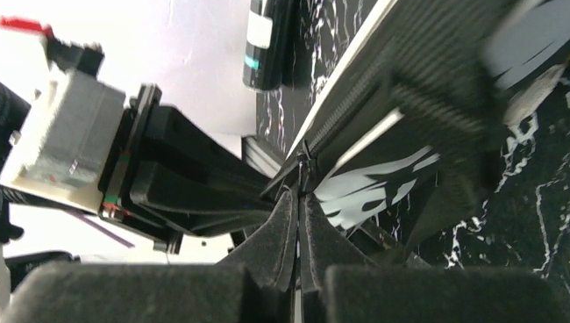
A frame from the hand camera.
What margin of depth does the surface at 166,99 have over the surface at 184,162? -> 53 centimetres
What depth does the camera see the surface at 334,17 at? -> 48 centimetres
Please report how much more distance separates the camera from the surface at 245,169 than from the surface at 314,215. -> 14 centimetres
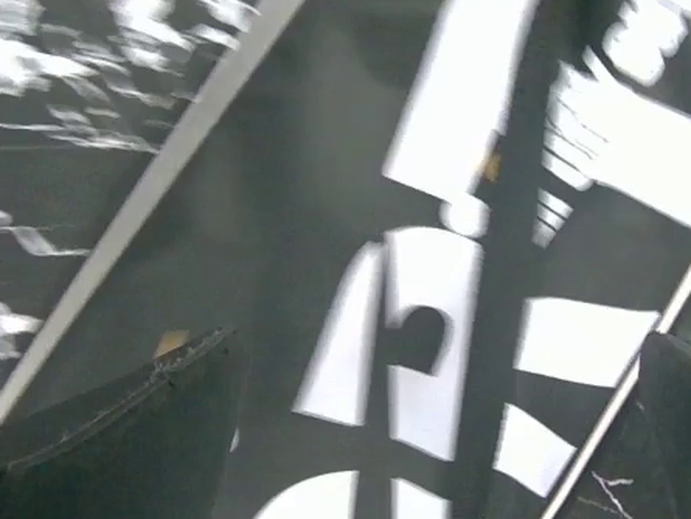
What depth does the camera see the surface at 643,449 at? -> 26 centimetres
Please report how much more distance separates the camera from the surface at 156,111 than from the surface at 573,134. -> 5 centimetres
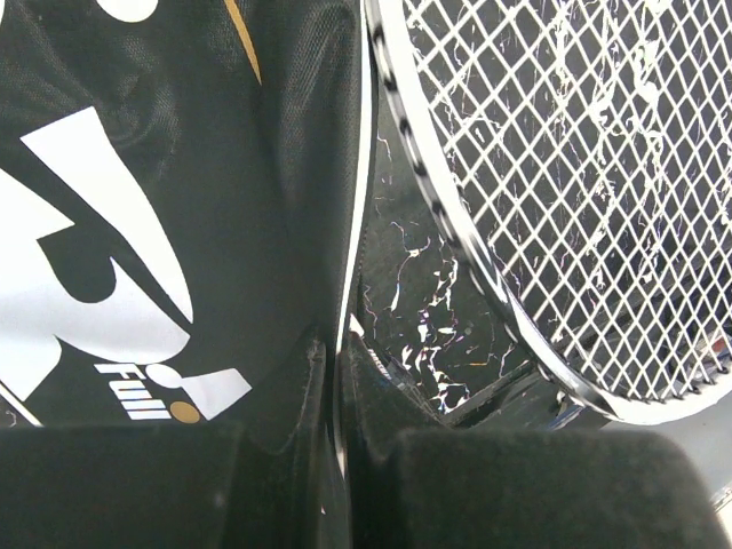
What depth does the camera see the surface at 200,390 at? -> 25 centimetres
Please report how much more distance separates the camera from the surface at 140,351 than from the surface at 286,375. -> 12 centimetres
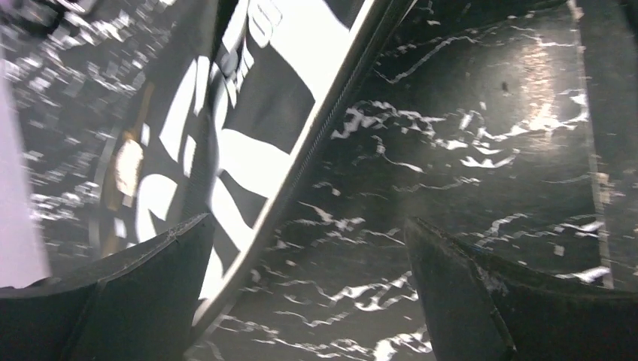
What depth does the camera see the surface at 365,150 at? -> 29 centimetres
